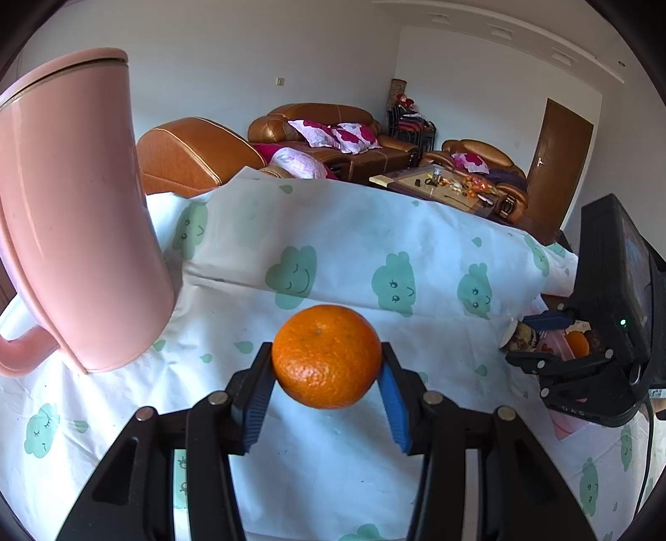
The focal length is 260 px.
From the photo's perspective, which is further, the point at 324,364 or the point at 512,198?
the point at 512,198

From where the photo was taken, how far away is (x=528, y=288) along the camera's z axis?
0.244 m

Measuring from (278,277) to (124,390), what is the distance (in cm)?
16.7

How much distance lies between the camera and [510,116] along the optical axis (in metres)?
2.736

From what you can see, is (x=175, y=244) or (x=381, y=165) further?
(x=381, y=165)

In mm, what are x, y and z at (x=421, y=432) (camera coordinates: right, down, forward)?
(27, 49, 63)

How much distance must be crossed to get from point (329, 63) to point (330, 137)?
1378mm

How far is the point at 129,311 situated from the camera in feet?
0.458

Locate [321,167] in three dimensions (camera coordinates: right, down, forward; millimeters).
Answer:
(-59, -543, 1273)

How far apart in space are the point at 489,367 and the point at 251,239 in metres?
0.246

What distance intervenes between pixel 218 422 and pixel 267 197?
0.694 ft

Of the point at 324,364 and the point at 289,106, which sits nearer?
the point at 324,364

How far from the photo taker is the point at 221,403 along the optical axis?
0.226ft

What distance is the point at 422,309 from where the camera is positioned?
0.756ft

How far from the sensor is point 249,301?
8.10 inches

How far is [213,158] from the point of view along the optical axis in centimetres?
85.9

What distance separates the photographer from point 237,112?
77.25 inches

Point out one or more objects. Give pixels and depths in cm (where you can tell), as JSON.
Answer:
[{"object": "cluttered coffee table", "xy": [446, 186], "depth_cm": 174.0}, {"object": "cloud-print cloth", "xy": [333, 257], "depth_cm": 23.7}, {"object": "orange tangerine", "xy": [326, 356], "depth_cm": 9.1}, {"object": "tall pink jug", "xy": [76, 215]}, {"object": "brown door", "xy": [555, 165]}]
